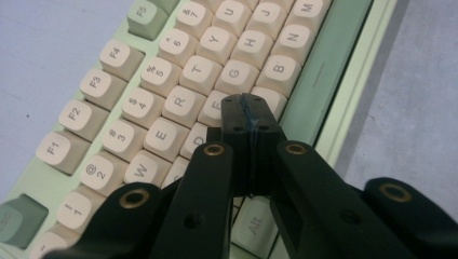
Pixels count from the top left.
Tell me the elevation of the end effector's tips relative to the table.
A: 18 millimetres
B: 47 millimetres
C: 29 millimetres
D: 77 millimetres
C
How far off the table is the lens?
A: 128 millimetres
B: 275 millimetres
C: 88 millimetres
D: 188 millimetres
A
